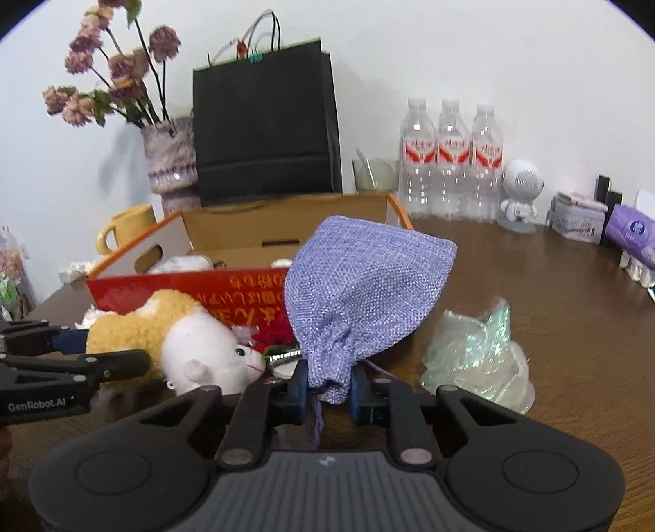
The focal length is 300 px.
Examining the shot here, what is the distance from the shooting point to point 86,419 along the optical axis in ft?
0.57

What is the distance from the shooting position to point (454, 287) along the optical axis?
0.32 meters

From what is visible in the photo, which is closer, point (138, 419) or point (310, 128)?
point (138, 419)

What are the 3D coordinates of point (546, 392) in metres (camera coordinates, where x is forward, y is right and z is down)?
(0.178, 0.164, 0.073)

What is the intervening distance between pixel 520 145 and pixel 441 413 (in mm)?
597

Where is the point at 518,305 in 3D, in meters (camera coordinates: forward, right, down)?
(0.277, 0.200, 0.012)

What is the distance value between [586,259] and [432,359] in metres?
0.42

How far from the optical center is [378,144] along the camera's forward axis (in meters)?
0.52

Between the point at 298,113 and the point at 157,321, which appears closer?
the point at 157,321

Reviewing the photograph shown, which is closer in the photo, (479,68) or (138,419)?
(138,419)

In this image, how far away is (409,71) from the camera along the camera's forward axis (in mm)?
432

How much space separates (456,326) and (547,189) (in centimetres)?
54.6

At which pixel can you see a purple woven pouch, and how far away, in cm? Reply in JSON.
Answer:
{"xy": [360, 287], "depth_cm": 15.1}

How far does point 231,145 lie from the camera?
1.524 feet

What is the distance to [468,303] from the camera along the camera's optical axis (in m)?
0.29

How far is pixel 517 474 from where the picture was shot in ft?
0.14

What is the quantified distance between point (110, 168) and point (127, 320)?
2.523 ft

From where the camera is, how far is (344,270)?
158 mm

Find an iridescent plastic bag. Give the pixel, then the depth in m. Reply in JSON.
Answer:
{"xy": [475, 356], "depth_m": 0.148}
